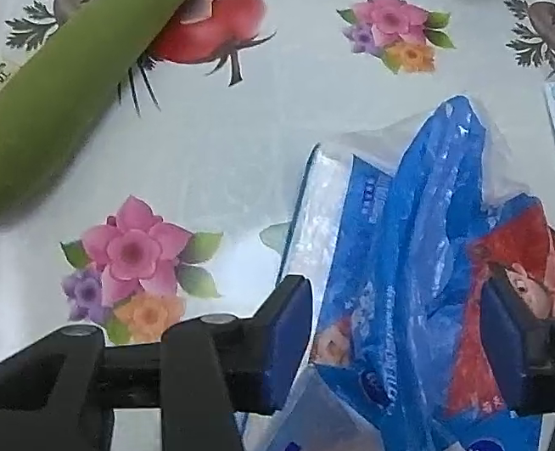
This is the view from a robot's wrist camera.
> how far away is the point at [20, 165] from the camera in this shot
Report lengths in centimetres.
roughly 22.3 centimetres
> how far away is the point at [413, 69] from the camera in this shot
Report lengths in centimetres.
roughly 29.2 centimetres
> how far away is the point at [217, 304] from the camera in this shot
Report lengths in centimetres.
roughly 23.1 centimetres
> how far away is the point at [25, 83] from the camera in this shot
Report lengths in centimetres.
roughly 22.9 centimetres
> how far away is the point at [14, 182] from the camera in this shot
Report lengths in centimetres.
roughly 22.2 centimetres
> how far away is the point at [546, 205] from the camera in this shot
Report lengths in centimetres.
roughly 26.5 centimetres
